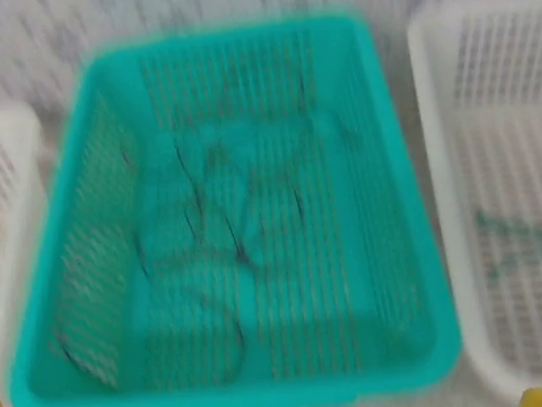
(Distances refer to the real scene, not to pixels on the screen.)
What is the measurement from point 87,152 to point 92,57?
0.358 ft

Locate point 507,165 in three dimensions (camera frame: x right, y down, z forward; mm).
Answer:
(212, -34, 467)

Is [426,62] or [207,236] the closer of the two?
[426,62]

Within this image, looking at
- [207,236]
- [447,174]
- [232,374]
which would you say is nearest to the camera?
[447,174]

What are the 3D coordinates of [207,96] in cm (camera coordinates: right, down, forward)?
(-6.4, -10.7, 51.9)

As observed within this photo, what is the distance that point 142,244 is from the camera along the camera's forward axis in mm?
465

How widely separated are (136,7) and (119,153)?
13.7 cm

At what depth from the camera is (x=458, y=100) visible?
0.505 m

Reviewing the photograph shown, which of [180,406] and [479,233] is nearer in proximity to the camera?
[180,406]

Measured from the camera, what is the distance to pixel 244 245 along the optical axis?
0.452 metres

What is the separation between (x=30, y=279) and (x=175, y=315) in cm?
12.4

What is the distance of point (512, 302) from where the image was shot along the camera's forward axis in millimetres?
388

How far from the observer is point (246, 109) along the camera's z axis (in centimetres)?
52.9

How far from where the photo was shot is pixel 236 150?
52.3 centimetres

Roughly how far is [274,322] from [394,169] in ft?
0.495

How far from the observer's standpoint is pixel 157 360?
39.6cm

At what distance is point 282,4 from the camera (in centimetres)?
48.1

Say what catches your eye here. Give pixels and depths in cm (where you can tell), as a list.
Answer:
- cables (240,252)
- teal basket (230,398): 27.0 cm
